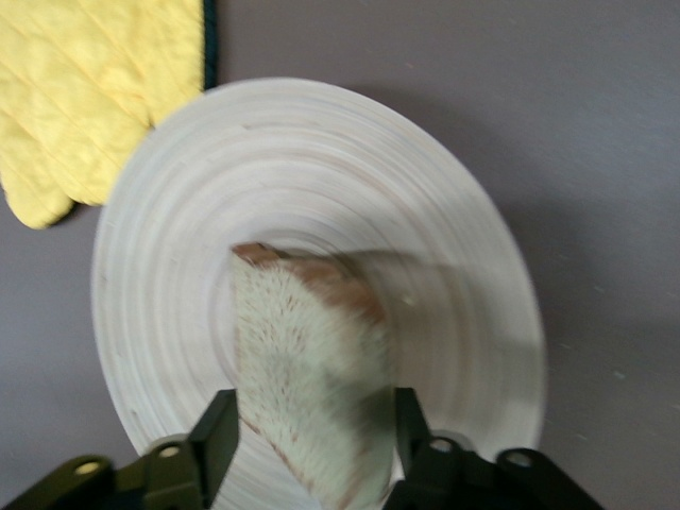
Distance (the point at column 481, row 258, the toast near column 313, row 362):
0.096m
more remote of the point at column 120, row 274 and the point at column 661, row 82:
the point at column 120, row 274
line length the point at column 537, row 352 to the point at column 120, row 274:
0.276m
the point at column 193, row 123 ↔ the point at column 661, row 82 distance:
0.244m
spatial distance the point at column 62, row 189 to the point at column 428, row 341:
0.334m
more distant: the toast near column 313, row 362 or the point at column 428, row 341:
the point at column 428, row 341
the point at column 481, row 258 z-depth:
0.200m
